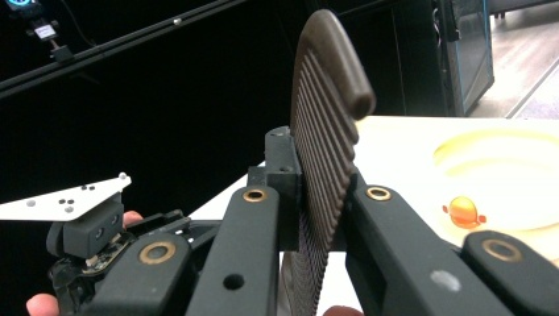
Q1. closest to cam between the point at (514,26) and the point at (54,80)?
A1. The point at (54,80).

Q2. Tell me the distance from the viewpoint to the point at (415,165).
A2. 38.5 cm.

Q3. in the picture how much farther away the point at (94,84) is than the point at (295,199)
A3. 88.5 cm.

